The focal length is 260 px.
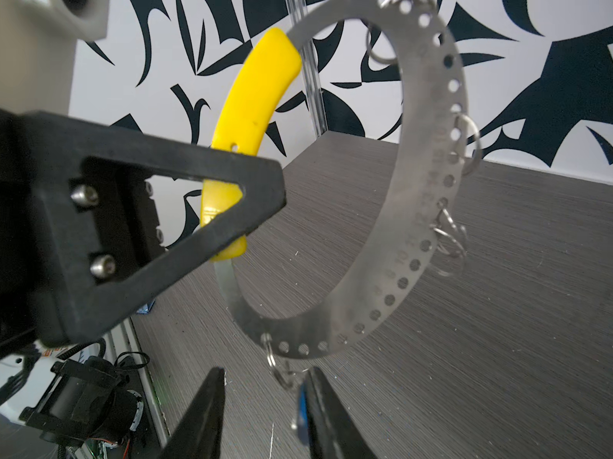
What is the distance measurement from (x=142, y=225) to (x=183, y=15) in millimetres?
595

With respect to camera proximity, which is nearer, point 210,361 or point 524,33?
point 210,361

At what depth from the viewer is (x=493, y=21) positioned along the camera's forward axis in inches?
18.41

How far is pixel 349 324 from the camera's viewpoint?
0.110 meters

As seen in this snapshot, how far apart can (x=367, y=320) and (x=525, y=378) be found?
0.324 meters

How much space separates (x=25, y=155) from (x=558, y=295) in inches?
20.06

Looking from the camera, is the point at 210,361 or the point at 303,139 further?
the point at 303,139

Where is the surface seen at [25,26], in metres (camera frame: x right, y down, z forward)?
(-0.095, -0.065, 0.074)

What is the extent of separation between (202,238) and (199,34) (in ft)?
2.047

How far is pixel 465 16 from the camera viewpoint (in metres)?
0.485

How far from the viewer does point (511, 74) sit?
49.4 centimetres

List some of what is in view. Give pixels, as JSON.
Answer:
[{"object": "keyring", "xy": [425, 179]}, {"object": "blue key", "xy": [302, 409]}, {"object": "small split ring", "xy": [279, 369]}]

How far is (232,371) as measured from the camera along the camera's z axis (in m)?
0.386

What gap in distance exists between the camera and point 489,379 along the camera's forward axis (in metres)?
0.329

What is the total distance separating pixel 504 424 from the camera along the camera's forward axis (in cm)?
30.2

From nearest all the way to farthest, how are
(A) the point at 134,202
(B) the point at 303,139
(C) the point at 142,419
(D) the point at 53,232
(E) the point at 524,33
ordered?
(D) the point at 53,232, (A) the point at 134,202, (C) the point at 142,419, (E) the point at 524,33, (B) the point at 303,139

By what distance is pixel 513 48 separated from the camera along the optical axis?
0.473 meters

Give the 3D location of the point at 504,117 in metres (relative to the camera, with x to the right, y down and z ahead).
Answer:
(0.350, -0.191, 0.535)
